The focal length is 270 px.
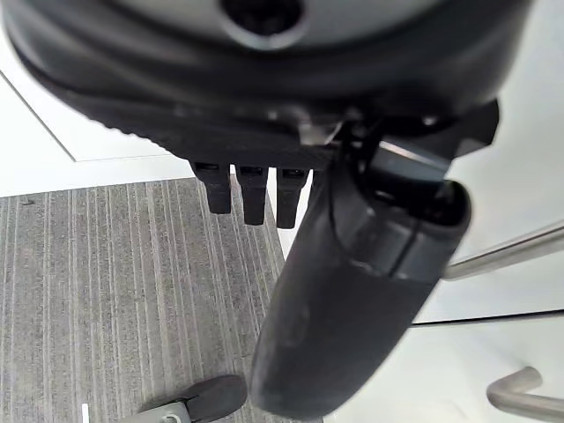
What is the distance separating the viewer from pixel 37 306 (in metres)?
0.54

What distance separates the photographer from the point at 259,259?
67.7 centimetres

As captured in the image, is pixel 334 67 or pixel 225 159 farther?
pixel 225 159

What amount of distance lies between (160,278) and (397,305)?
2.137ft

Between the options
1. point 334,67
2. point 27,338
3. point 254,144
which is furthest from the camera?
point 27,338

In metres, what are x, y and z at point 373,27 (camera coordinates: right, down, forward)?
(0.013, -0.033, 0.045)

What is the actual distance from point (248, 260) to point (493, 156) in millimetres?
599

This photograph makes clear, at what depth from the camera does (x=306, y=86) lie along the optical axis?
5.3cm

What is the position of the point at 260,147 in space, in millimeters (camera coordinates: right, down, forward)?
(-9, -20, 74)

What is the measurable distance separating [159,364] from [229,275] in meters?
0.22

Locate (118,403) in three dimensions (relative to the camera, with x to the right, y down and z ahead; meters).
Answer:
(-0.338, 0.349, 0.516)

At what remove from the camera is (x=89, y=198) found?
63.7 centimetres

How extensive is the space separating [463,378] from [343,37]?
0.666ft

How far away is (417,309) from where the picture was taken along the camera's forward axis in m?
0.06

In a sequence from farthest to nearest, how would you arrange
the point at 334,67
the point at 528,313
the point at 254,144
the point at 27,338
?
1. the point at 27,338
2. the point at 528,313
3. the point at 254,144
4. the point at 334,67

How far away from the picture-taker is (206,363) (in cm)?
57.0

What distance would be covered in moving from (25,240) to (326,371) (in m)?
0.77

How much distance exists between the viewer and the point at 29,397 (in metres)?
0.49

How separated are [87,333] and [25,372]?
0.12 meters

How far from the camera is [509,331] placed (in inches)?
5.19

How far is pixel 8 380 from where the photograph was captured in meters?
0.49

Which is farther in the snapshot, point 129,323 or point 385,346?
point 129,323

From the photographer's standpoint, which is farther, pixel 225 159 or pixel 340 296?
pixel 225 159
